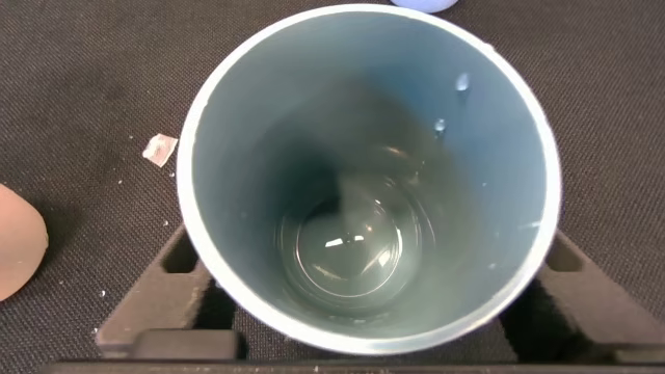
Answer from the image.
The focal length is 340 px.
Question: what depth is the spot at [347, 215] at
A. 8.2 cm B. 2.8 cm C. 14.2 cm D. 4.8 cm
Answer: C. 14.2 cm

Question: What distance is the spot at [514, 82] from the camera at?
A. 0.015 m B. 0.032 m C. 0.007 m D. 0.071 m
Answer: D. 0.071 m

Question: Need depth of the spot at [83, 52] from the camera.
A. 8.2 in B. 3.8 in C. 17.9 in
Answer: A. 8.2 in

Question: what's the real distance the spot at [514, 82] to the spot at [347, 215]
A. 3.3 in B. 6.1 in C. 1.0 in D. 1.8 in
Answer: A. 3.3 in

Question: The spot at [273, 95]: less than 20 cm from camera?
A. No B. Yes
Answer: B. Yes

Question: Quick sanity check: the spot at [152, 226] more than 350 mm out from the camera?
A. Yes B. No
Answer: B. No

